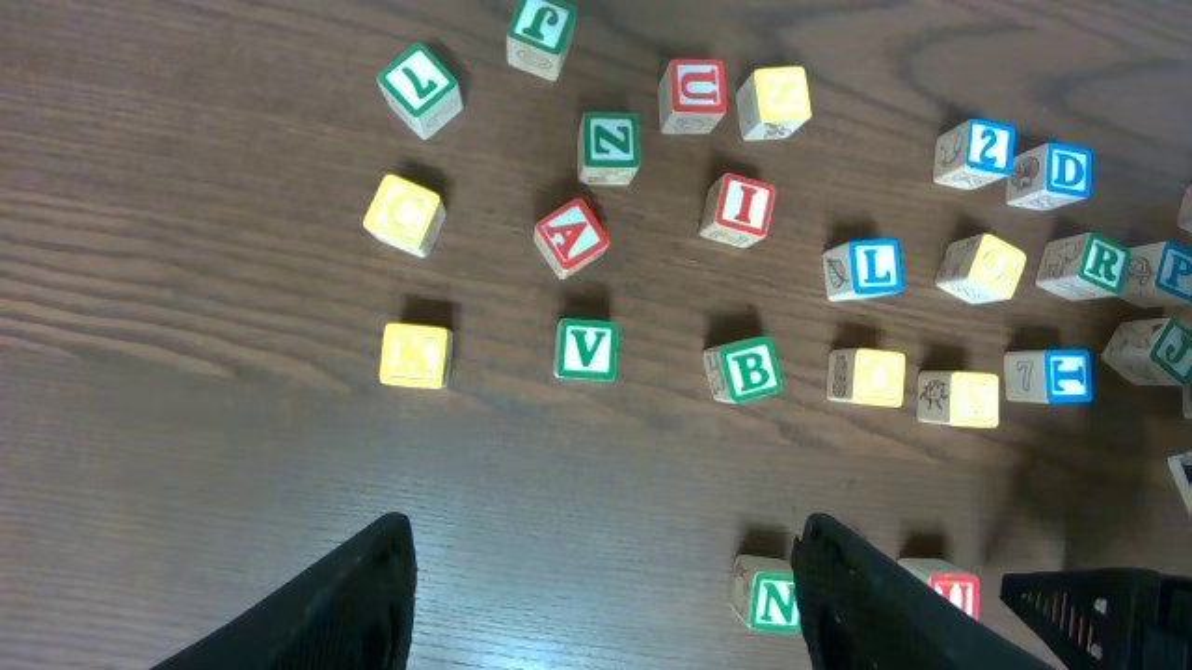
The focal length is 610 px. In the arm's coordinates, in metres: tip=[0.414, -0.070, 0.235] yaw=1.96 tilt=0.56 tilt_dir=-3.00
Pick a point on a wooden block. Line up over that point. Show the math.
Wooden block: pixel (1049, 185)
Where the gripper would land: (529, 434)
Offset right in the picture ~ 0.298 m
Offset up in the picture ~ 0.147 m
Picture right, in the arm's axes = (cos(yaw), sin(yaw)) = (cos(1.96), sin(1.96)) = (-0.379, 0.925)
Picture up, in the arm's axes = (-sin(yaw), cos(yaw)) = (-0.925, -0.379)
Move = offset right * picture right + offset up * picture up = 0.298 * (-0.379, 0.925) + 0.147 * (-0.925, -0.379) = (-0.249, 0.220) m
Goal = tip + move = (0.414, -0.070) + (-0.249, 0.220) = (0.165, 0.150) m
Length of the move = sqrt((-0.249)**2 + 0.220**2) = 0.332 m
Lined up to begin with (within 0.02 m)? 0.332 >= 0.02, so no
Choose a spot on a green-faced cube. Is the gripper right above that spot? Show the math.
Green-faced cube: pixel (585, 341)
Where the gripper would land: (529, 434)
Offset right in the picture ~ 0.027 m
Offset up in the picture ~ 0.050 m
Picture right, in the arm's axes = (cos(yaw), sin(yaw)) = (cos(1.96), sin(1.96)) = (-0.379, 0.925)
Picture up, in the arm's axes = (-sin(yaw), cos(yaw)) = (-0.925, -0.379)
Move = offset right * picture right + offset up * picture up = 0.027 * (-0.379, 0.925) + 0.050 * (-0.925, -0.379) = (-0.056, 0.006) m
Goal = tip + move = (0.414, -0.070) + (-0.056, 0.006) = (0.358, -0.064) m
Length of the move = sqrt((-0.056)**2 + 0.006**2) = 0.056 m
Lined up (within 0.02 m)? 0.056 >= 0.02, so no
